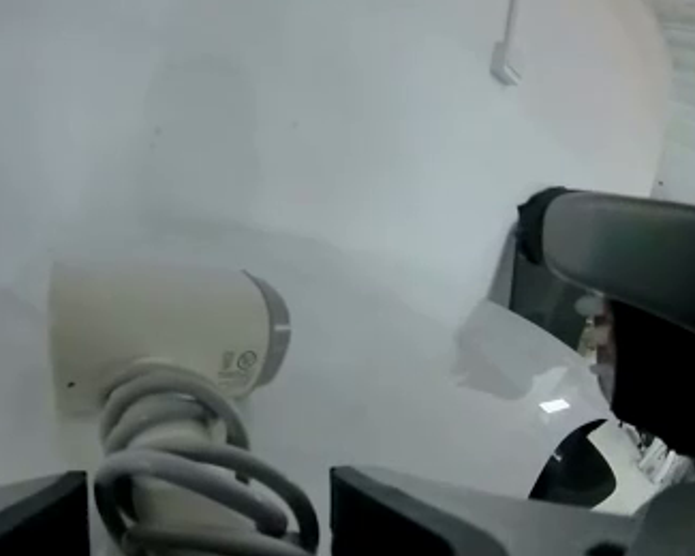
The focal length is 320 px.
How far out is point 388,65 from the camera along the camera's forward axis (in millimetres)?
648

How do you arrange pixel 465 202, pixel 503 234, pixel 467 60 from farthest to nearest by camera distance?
pixel 503 234 → pixel 465 202 → pixel 467 60

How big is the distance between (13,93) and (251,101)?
399mm

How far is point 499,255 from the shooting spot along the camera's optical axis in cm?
111.0

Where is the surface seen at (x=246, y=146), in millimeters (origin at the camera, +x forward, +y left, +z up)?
(548, 165, 242)

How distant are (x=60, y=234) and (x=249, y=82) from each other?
426 mm

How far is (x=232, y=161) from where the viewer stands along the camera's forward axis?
1.776ft

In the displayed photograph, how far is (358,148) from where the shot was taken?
678 millimetres

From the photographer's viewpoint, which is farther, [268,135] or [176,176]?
[268,135]

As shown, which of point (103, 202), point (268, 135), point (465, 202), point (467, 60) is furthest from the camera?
point (465, 202)

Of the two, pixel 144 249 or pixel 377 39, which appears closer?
pixel 144 249

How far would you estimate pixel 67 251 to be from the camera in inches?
16.30

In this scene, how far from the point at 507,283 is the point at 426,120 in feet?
2.056

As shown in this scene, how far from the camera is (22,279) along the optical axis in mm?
376

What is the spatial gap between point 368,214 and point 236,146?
333 mm

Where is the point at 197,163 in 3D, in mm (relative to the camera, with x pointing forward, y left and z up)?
(507, 244, 208)

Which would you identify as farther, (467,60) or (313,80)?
(467,60)

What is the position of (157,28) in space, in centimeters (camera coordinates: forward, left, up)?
(39.2, 25.7, 41.5)

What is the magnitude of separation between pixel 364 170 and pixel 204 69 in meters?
0.373

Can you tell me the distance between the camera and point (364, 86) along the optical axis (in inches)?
25.03

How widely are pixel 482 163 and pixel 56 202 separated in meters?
0.994

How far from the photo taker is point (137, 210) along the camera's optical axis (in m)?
0.471

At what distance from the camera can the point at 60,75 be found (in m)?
0.327
